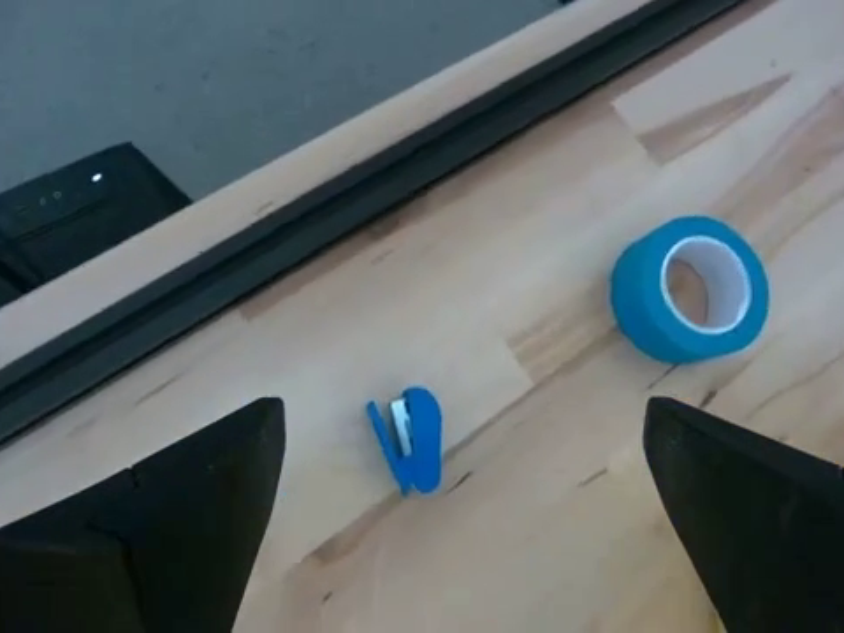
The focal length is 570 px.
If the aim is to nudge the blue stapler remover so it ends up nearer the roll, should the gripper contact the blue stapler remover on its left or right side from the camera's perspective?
left
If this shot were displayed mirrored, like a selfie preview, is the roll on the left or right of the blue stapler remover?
left
